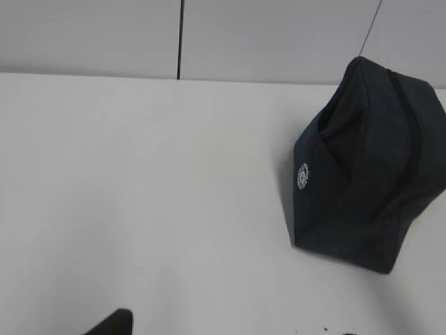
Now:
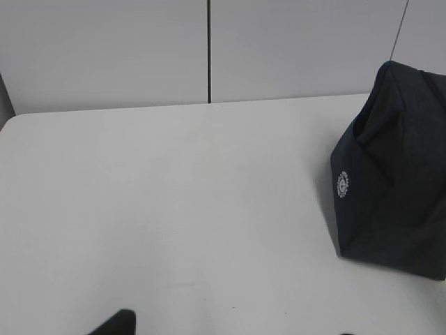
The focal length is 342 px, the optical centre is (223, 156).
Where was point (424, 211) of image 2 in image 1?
[377, 210]
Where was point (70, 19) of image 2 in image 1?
out of view
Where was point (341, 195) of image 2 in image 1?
[301, 187]
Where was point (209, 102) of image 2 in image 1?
[178, 78]
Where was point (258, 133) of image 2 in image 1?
[226, 117]
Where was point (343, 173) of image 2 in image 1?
[304, 165]
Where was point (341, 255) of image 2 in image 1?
[295, 244]
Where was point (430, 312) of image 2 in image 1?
[372, 304]
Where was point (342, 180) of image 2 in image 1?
[303, 172]
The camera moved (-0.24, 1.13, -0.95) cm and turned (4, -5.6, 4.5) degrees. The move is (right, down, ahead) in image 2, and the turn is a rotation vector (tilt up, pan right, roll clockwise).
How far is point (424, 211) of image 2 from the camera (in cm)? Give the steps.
Same point in image 1: (377, 210)
Lens distortion: small
Corrected for the turn = (377, 210) rotated by (-4, 5.6, -4.5) degrees = (427, 224)
Parallax in y = 224 - 211 = 13 px
Pixels from centre = 224 - 156 = 68 px
Depth = (focal length * move down - pixels from centre * move ahead) / parallax = (342 * 1.13 - 68 * (-0.95)) / 13 = (386.46 - (-64.6)) / 13 = 451.06 / 13 = 34.7 cm
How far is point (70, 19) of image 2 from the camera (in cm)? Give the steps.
Same point in image 1: out of view, so can't triangulate
Depth: about 57.9 cm
